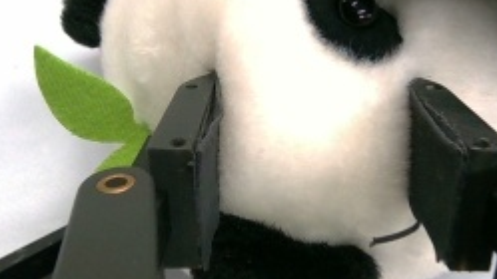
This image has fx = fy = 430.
Prompt: If the photo is cropped starting at the lower edge, would the green felt leaf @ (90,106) be removed before the plush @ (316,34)?
A. yes B. no
Response: A

Prompt: Does dragging the green felt leaf leftward take it away from the middle of the image?
A. no B. yes
Response: B

Prompt: Packing a shelf left to right in the order shown in the photo, does the green felt leaf go in after or before the plush?
A. before B. after
Response: A

